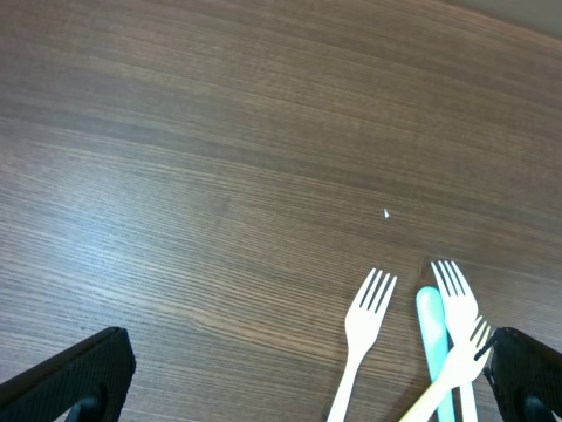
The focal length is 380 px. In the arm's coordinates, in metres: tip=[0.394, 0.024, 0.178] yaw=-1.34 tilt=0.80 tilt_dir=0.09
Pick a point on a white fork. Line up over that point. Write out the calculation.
White fork: pixel (367, 311)
Spot straight below the gripper: (275, 344)
Offset right in the image ≈ 0.068 m
Offset up in the image ≈ 0.024 m
Image right, in the arm's axes = (cos(yaw), sin(yaw)) = (cos(-1.34), sin(-1.34)) = (0.229, -0.973)
Image up, in the arm's axes = (-sin(yaw), cos(yaw)) = (0.973, 0.229)
Move = offset right × image right + offset up × image up = 0.068 × (0.229, -0.973) + 0.024 × (0.973, 0.229) = (0.039, -0.061) m
Goal = tip + move = (0.394, 0.024) + (0.039, -0.061) = (0.433, -0.037) m
Distance to move = √(0.039² + (-0.061)²) = 0.072 m
Lined up already (within 0.02 m)? 0.072 ≥ 0.02, so no
